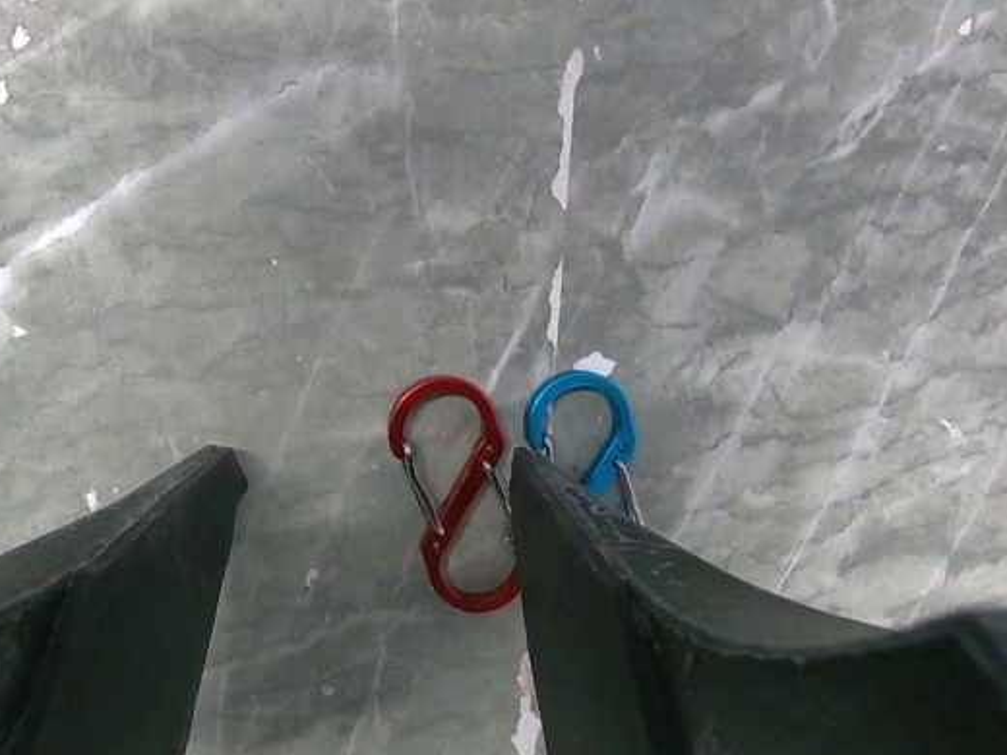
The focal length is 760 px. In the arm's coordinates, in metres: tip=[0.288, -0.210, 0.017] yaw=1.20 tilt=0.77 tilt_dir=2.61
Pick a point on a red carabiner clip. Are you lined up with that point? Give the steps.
Red carabiner clip: at (456, 492)
Where the gripper would land if lowered vertically: (403, 463)
Offset right in the picture ≈ 0.011 m
Offset up in the picture ≈ -0.005 m
Picture right, in the arm's axes = (cos(yaw), sin(yaw)) = (cos(1.20), sin(1.20)) = (0.362, 0.932)
Picture up, in the arm's axes = (-sin(yaw), cos(yaw)) = (-0.932, 0.362)
Move = offset right · picture right + offset up · picture up = 0.011 · (0.362, 0.932) + (-0.005) · (-0.932, 0.362) = (0.009, 0.008) m
Goal = tip + move = (0.288, -0.210) + (0.009, 0.008) = (0.297, -0.202) m
Distance to move = √(0.009² + 0.008²) = 0.012 m
Lined up (within 0.02 m)? 0.012 < 0.02, so yes
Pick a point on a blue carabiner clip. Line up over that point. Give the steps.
Blue carabiner clip: at (581, 432)
Where the gripper would land if lowered vertically: (403, 463)
Offset right in the picture ≈ 0.039 m
Offset up in the picture ≈ 0.005 m
Picture right, in the arm's axes = (cos(yaw), sin(yaw)) = (cos(1.20), sin(1.20)) = (0.362, 0.932)
Picture up, in the arm's axes = (-sin(yaw), cos(yaw)) = (-0.932, 0.362)
Move = offset right · picture right + offset up · picture up = 0.039 · (0.362, 0.932) + 0.005 · (-0.932, 0.362) = (0.009, 0.038) m
Goal = tip + move = (0.288, -0.210) + (0.009, 0.038) = (0.297, -0.172) m
Distance to move = √(0.009² + 0.038²) = 0.039 m
Lined up to begin with (within 0.02 m)? 0.039 ≥ 0.02, so no
